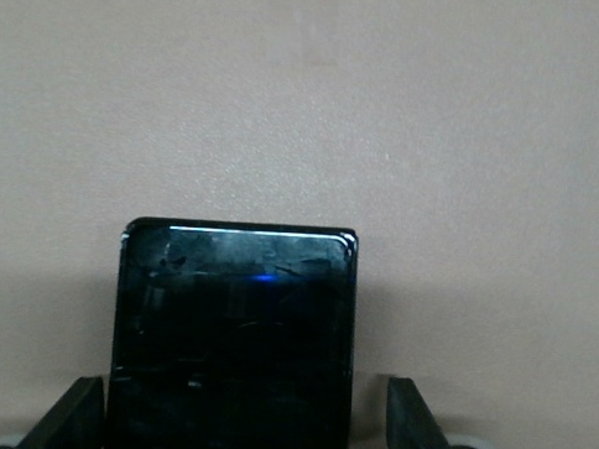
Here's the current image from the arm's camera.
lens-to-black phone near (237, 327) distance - 13.4cm
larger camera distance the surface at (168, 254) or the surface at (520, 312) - The surface at (520, 312)
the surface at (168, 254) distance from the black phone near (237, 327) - 2.8cm
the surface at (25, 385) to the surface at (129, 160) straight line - 7.7cm
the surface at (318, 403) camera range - 13.4cm
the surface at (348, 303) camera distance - 13.6cm
